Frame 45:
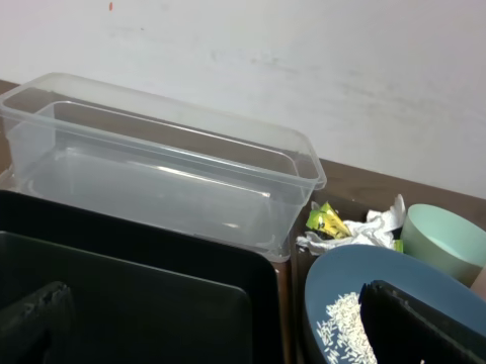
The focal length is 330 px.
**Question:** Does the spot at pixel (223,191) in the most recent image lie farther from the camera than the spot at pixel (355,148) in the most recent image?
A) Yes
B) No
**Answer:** B

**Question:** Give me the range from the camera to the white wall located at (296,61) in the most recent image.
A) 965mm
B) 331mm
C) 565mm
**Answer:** C

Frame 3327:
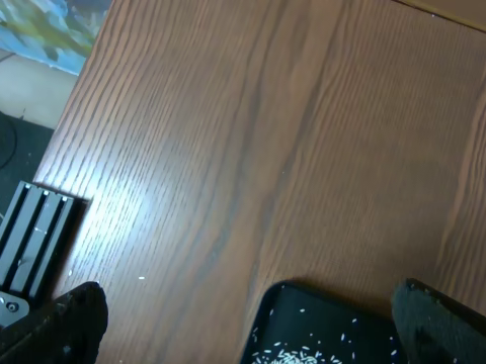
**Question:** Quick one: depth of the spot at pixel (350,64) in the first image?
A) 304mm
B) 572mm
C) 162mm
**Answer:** B

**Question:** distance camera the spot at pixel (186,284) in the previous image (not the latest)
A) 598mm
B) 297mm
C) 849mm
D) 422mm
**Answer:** B

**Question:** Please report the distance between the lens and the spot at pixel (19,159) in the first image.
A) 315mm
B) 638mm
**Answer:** A

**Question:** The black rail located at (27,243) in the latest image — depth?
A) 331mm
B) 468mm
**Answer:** A

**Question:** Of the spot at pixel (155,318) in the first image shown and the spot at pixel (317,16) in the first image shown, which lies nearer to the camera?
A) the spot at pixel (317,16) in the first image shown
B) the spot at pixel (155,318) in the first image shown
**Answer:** B

